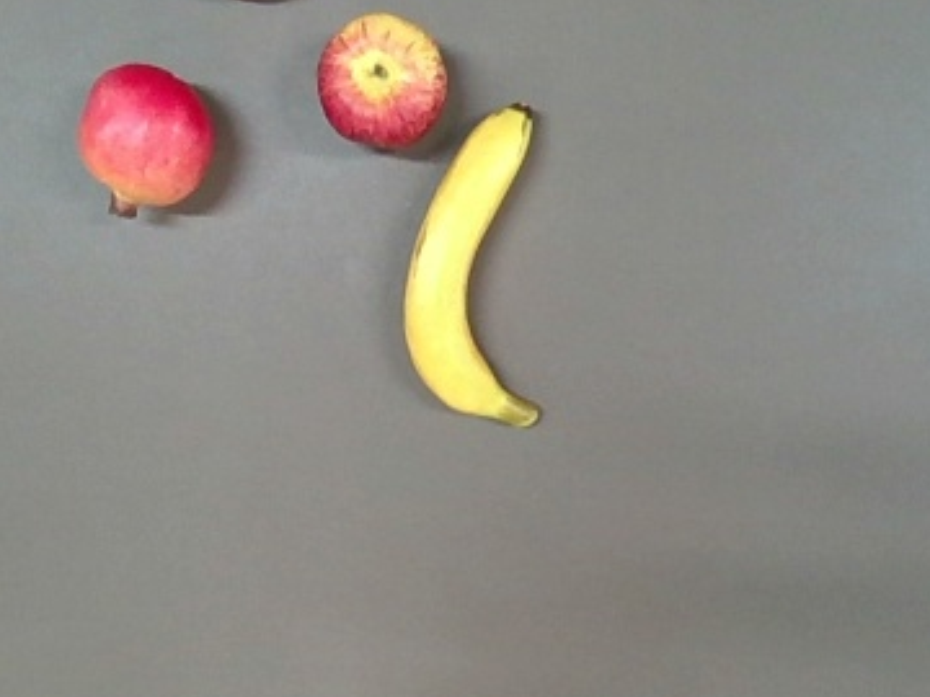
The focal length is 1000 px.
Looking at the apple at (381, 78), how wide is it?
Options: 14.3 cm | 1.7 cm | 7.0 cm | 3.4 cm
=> 7.0 cm
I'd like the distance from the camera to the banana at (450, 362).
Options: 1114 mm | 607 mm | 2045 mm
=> 607 mm
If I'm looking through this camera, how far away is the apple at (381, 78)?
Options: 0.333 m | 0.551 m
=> 0.551 m
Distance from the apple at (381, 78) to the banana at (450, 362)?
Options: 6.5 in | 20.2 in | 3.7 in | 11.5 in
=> 6.5 in
